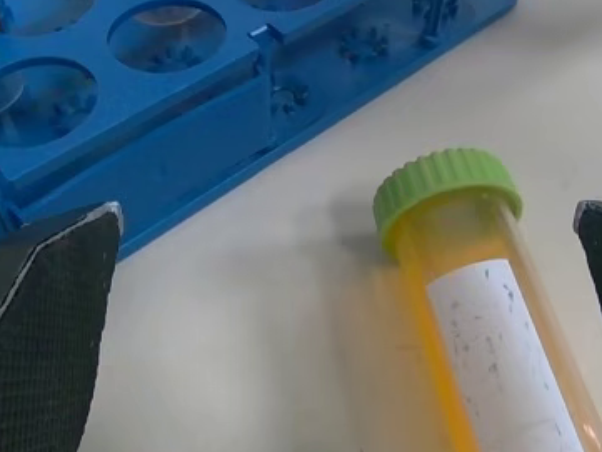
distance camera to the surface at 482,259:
14.5 centimetres.
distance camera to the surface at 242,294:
16.7 centimetres.
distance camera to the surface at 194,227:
17.9 centimetres.
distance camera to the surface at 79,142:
13.6 centimetres.
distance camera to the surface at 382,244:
16.2 centimetres.
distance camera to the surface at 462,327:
14.0 centimetres.
